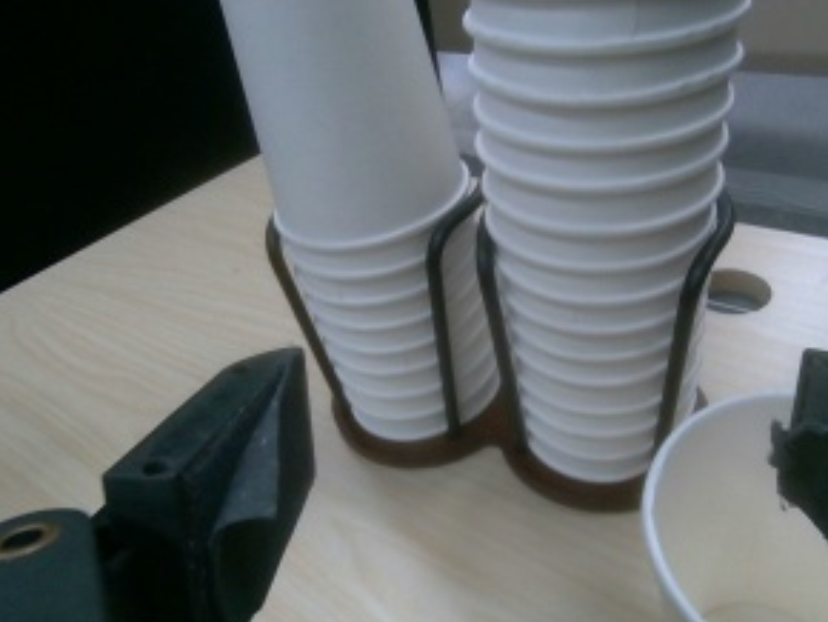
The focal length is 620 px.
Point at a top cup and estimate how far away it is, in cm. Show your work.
Pixel: (346, 104)
Edges: (254, 127), (436, 78)
Size in the image = sqrt((436 - 254)^2 + (127 - 78)^2) = 188 px
Actual size ≈ 7.2 cm
Distance from the camera = focal length * actual size / size in the image = 620 * 7.2 / 188 = 23.7 cm
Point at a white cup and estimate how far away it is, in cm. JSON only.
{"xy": [766, 612], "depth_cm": 24.0}
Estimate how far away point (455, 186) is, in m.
0.26
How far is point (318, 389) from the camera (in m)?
0.38
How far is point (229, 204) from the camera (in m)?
0.60
